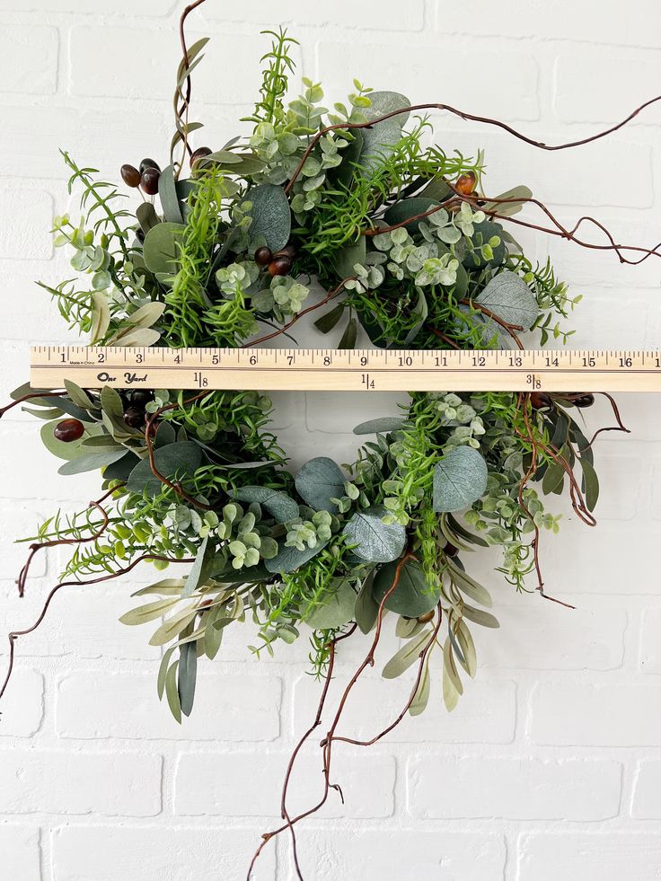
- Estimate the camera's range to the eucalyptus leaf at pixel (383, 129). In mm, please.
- 642 mm.
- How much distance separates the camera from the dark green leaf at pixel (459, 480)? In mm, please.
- 623 mm.
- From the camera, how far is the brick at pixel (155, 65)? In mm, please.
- 704 mm.
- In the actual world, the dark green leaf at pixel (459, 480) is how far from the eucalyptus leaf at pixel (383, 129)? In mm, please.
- 261 mm.
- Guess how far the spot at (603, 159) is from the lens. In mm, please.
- 731 mm.
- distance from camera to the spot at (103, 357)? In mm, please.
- 633 mm.
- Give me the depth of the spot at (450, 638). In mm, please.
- 696 mm.
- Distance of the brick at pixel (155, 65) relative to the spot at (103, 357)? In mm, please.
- 253 mm.
